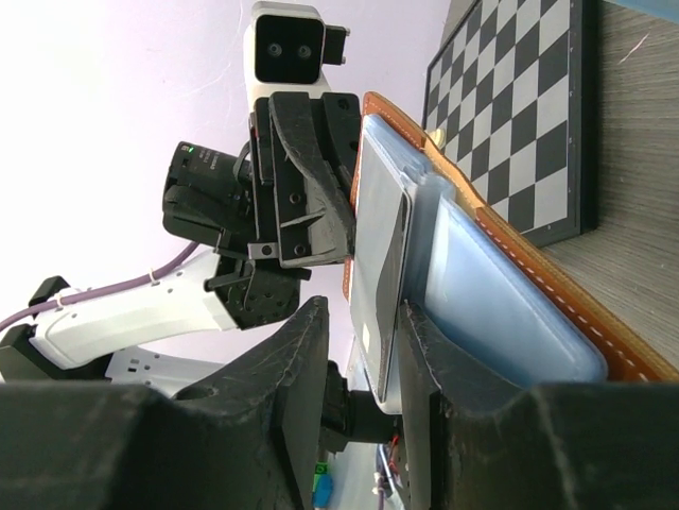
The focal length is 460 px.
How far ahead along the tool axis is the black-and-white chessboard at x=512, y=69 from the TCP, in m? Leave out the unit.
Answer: 0.301
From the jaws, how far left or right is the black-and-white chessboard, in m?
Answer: 0.127 to the right
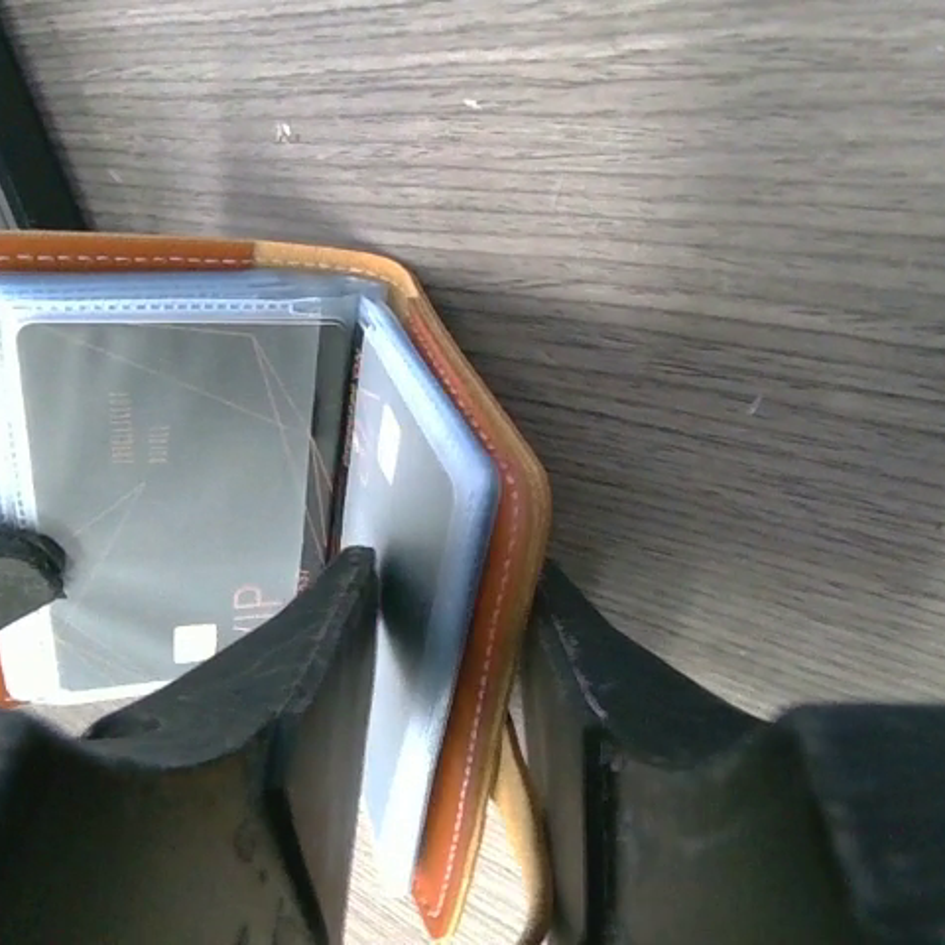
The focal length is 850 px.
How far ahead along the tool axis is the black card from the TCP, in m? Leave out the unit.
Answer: 0.017
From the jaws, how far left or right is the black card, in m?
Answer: 0.047 to the left
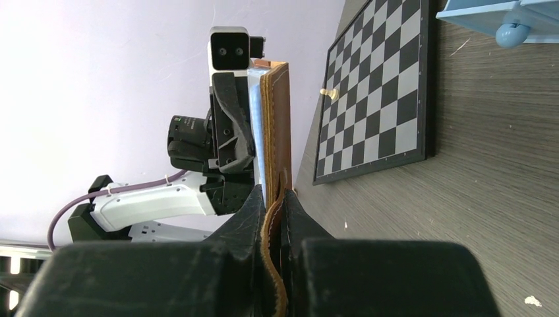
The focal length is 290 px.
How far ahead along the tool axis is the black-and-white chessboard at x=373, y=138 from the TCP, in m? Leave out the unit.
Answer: 0.191
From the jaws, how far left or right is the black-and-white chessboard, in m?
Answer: 0.130 to the right
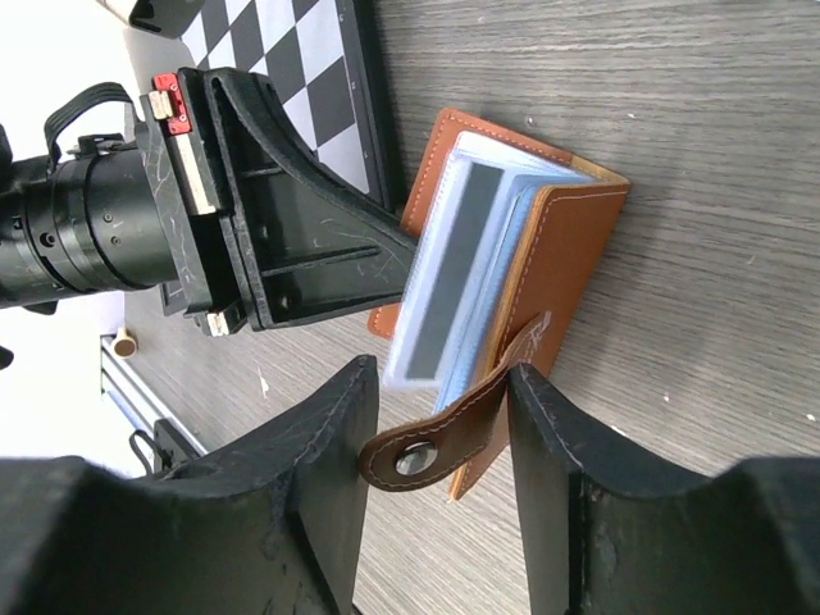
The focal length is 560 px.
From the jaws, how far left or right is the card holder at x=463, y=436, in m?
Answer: 0.006 to the right
